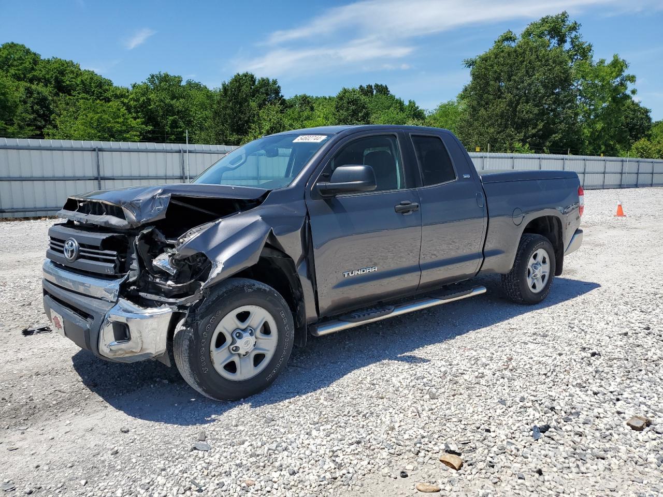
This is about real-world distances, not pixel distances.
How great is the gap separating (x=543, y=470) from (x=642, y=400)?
1.27 m

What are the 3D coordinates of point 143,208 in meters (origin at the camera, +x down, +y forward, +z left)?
(-0.26, 3.39, 1.23)

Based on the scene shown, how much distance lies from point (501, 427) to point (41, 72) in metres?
75.7

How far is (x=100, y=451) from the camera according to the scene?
9.96 feet

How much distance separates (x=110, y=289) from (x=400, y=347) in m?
2.52

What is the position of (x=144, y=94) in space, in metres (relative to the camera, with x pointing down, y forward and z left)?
(-16.65, 56.25, 20.25)

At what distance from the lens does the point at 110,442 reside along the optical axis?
3.14 m

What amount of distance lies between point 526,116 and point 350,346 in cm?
4979

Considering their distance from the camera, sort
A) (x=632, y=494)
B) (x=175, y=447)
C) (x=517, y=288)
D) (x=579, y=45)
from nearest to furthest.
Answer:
(x=632, y=494)
(x=175, y=447)
(x=517, y=288)
(x=579, y=45)

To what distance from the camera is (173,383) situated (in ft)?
13.1

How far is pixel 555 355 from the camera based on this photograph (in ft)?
14.5

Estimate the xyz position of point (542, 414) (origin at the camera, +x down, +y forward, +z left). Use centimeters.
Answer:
(108, 337, -137)

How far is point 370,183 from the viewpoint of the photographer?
3928 millimetres

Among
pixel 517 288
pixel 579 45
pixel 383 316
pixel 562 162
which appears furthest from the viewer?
pixel 579 45

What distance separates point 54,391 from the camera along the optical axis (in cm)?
383

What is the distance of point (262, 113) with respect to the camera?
50.0m

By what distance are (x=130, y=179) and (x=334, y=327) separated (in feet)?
53.6

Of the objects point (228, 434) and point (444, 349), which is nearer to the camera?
point (228, 434)

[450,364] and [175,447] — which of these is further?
[450,364]

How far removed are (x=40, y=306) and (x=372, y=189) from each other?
14.1ft

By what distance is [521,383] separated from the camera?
3.85 meters

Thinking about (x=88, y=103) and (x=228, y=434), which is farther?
(x=88, y=103)

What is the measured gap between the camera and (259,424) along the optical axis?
333 cm
